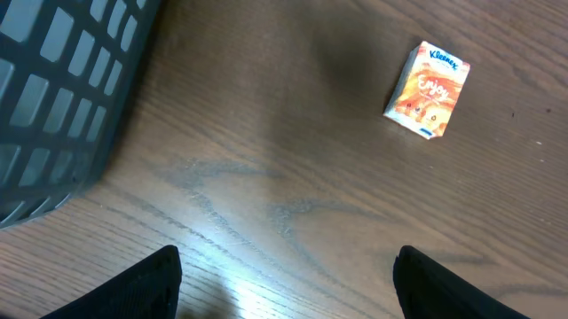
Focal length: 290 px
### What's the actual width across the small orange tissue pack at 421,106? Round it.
~5 centimetres

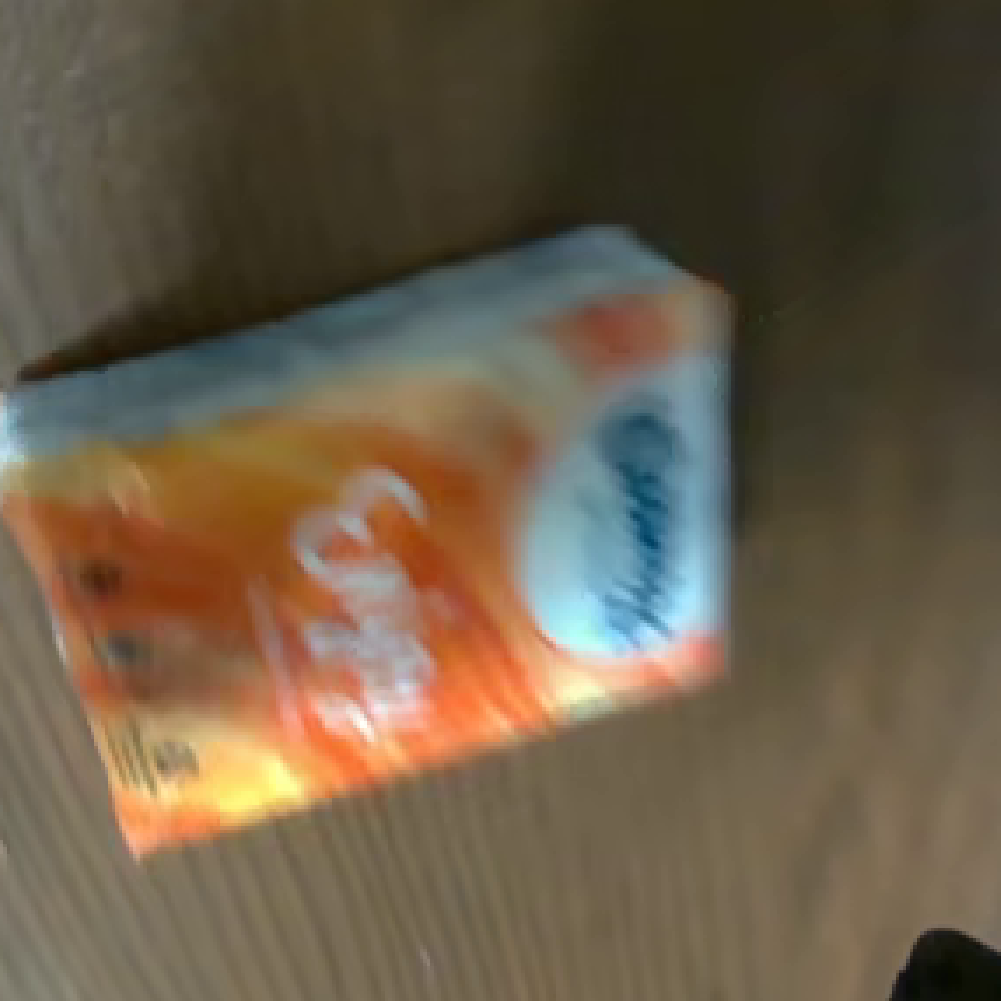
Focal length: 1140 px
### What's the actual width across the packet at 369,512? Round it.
~7 centimetres

